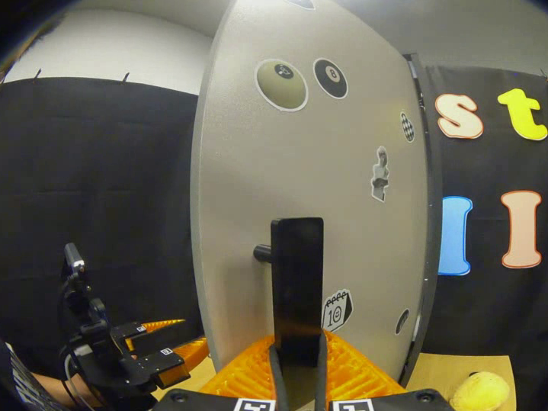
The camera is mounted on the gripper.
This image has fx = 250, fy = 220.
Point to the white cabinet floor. not visible
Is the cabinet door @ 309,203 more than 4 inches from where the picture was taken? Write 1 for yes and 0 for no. 1
